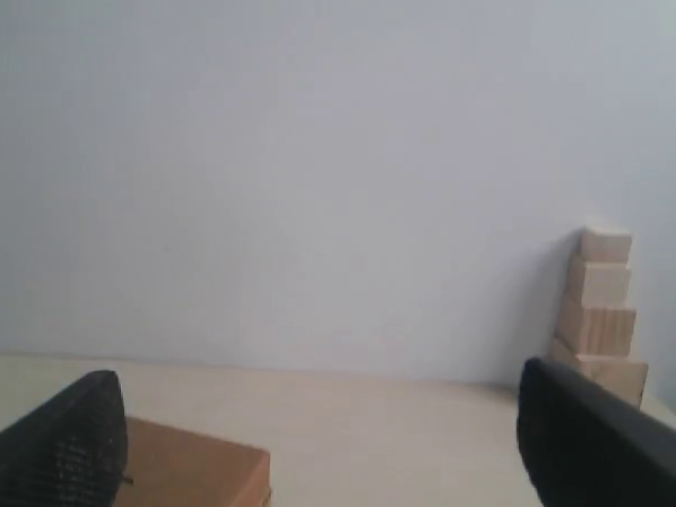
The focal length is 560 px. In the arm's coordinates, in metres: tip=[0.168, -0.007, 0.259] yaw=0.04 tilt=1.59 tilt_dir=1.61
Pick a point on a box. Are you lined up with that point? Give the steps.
Box: at (191, 488)
Spot straight below the gripper: below the image
Gap right in the image: about -0.062 m
Gap up in the image: about 0.195 m
Image right, in the arm's axes = (cos(yaw), sin(yaw)) = (cos(0.04), sin(0.04)) = (0.999, 0.040)
Image up, in the arm's axes = (-sin(yaw), cos(yaw)) = (-0.040, 0.999)
Move = gap right * image right + gap up * image up = -0.062 * (0.999, 0.040) + 0.195 * (-0.040, 0.999) = (-0.070, 0.192) m
Target = tip + move = (0.168, -0.007) + (-0.070, 0.192) = (0.098, 0.185) m
Distance to move = sqrt((-0.070)^2 + 0.192^2) = 0.204 m
Lined up (within 0.02 m)? 0.204 >= 0.02, so no
